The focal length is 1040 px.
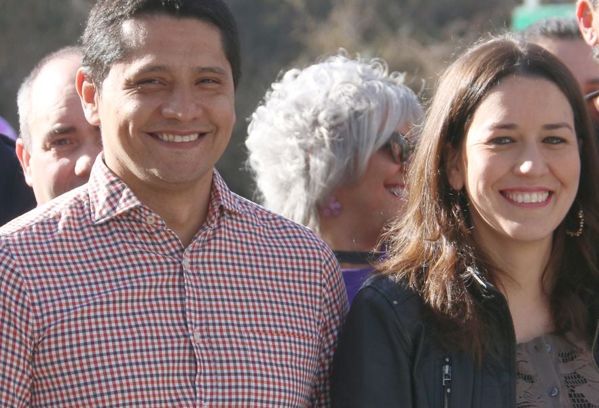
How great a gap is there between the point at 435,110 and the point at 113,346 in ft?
3.72

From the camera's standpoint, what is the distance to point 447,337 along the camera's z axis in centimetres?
267

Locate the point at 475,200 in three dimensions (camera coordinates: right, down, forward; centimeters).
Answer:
(48, -1, 283)

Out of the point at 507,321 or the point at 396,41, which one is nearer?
the point at 507,321

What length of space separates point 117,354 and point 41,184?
3.59 feet

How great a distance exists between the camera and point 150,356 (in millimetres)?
2459

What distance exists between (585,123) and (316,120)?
3.08 feet

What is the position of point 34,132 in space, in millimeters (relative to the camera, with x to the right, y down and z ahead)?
(-867, -236, 3434)

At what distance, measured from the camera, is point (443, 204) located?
2.92 m

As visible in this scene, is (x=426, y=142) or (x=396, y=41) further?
(x=396, y=41)

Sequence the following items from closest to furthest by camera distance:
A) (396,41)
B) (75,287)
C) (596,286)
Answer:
(75,287)
(596,286)
(396,41)

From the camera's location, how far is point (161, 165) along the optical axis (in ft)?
8.39

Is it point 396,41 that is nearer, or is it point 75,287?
point 75,287

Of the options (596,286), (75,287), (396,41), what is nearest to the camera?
(75,287)

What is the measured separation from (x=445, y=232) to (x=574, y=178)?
38 cm

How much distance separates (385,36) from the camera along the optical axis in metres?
15.7

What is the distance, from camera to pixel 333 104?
11.4ft

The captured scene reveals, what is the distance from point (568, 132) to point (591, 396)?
2.32 feet

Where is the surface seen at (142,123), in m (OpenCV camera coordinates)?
(-0.38, -0.20, 2.56)

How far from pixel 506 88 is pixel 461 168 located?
0.25 metres

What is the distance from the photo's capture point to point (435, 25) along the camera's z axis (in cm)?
1705

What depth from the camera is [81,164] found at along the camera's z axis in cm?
328

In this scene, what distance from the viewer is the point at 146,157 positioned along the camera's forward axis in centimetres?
257
